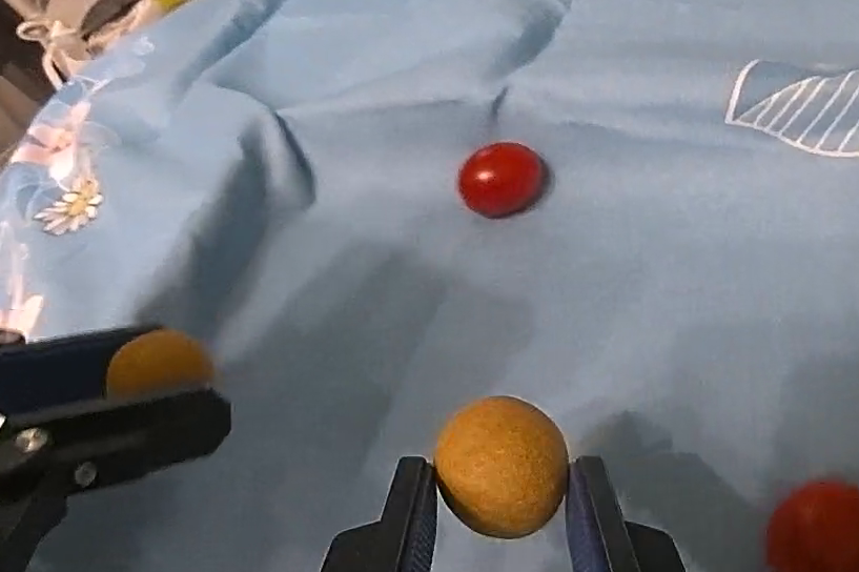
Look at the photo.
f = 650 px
If a zoomed-in crop is centered on the red tomato at (829, 539) and I want it on the yellow-green fruit at (502, 458) instead, which way do I slide the crop, left or right?
(A) right
(B) left

B

In a left-right mirrored copy of the photo, which side of the yellow-green fruit at (502, 458) is the red tomato at (829, 539) on, right or left?
(A) right
(B) left

B

